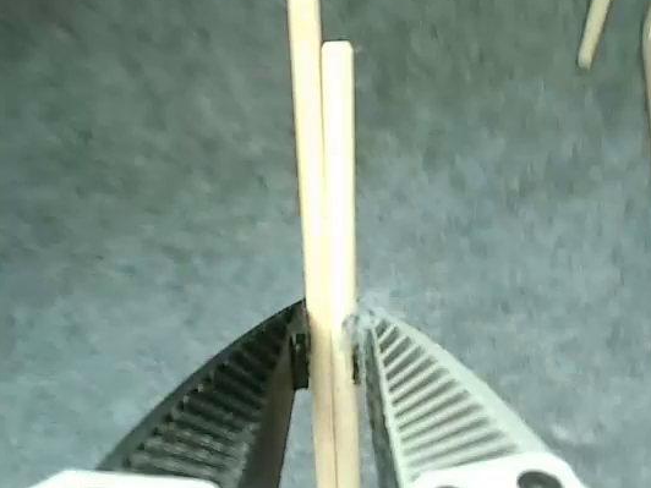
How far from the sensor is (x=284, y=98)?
0.219 metres

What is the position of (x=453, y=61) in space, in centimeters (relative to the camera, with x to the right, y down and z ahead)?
(4.8, -6.8, 20.3)

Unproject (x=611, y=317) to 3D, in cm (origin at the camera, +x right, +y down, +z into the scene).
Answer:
(10.6, 2.7, 20.2)

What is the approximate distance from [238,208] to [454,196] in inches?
3.46

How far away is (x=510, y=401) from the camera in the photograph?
21.3 centimetres

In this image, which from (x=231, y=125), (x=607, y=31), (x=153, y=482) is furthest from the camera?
(x=231, y=125)

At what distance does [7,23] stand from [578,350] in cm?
26.8

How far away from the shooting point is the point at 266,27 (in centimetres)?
21.6

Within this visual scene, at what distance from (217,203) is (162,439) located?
15.1cm

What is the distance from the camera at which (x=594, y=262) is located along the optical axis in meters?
0.201

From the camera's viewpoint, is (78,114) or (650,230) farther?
(78,114)

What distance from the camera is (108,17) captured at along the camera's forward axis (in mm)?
230

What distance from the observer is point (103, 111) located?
23.7cm

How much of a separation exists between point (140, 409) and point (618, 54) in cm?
23.9

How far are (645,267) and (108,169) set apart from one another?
0.217 m

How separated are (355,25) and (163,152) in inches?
3.70

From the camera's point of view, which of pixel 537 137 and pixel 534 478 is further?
pixel 537 137

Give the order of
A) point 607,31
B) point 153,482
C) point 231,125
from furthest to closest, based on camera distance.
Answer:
1. point 231,125
2. point 607,31
3. point 153,482

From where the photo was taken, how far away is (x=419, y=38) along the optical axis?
0.671 feet

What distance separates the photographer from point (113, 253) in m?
0.244

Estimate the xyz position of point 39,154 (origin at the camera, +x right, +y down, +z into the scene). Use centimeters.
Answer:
(-12.4, -3.9, 24.6)

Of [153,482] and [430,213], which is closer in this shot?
[153,482]

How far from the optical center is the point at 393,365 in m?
0.112
